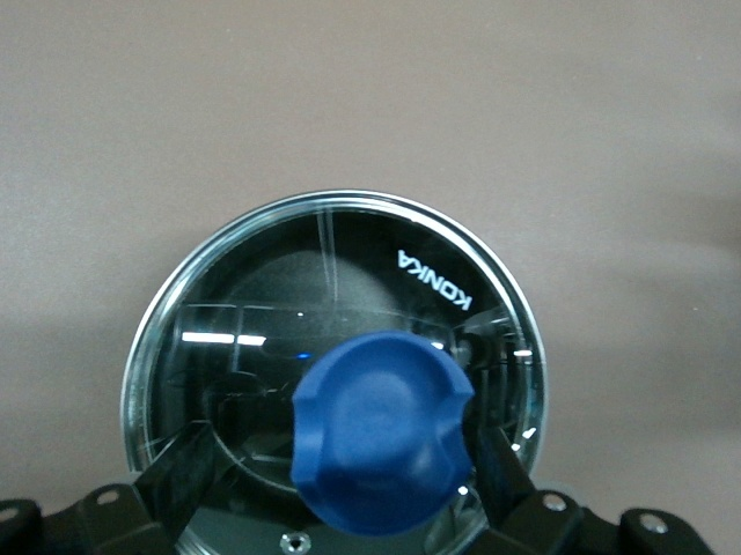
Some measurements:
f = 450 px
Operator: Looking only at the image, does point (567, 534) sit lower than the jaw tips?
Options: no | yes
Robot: yes
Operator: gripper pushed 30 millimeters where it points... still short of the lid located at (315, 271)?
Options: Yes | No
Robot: Yes
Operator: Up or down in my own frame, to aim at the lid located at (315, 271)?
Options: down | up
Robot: up
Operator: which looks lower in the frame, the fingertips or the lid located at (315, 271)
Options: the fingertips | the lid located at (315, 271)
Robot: the fingertips
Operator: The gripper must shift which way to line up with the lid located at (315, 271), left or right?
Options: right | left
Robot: left
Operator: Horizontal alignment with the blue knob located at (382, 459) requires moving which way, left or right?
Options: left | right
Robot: right
